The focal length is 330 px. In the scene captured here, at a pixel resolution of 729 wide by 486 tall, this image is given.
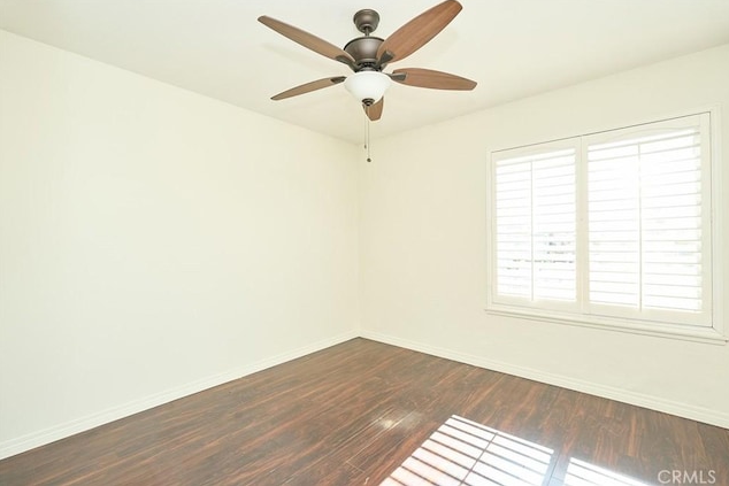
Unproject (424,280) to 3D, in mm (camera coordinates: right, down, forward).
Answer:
(706, 442, 3841)

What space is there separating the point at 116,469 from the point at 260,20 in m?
2.53

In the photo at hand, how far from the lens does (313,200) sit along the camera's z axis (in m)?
3.94

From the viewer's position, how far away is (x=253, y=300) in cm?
335

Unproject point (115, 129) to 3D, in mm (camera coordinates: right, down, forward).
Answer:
(-1873, -858, 2474)

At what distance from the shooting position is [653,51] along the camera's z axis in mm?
2310

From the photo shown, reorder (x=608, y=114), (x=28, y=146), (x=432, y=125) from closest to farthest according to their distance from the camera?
(x=28, y=146) < (x=608, y=114) < (x=432, y=125)

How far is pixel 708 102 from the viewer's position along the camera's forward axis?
229 centimetres

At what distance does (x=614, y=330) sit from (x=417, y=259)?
1.94 metres

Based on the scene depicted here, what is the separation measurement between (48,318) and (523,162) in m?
3.92

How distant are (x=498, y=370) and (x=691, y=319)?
1533 mm

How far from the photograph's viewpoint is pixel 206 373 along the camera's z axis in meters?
2.97

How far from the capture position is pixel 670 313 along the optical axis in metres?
2.41

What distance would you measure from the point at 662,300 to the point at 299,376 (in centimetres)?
307

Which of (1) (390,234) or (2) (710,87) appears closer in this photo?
(2) (710,87)

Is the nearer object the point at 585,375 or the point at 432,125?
the point at 585,375

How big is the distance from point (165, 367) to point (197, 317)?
1.46ft

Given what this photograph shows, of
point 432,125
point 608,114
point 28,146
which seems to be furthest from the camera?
point 432,125

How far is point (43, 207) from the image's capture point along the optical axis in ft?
7.15

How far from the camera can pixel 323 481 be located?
1790 millimetres

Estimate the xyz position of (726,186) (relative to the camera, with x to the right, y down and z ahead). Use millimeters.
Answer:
(2463, -385, 2226)

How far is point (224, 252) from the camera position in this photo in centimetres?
312

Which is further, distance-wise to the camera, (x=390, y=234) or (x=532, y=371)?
(x=390, y=234)
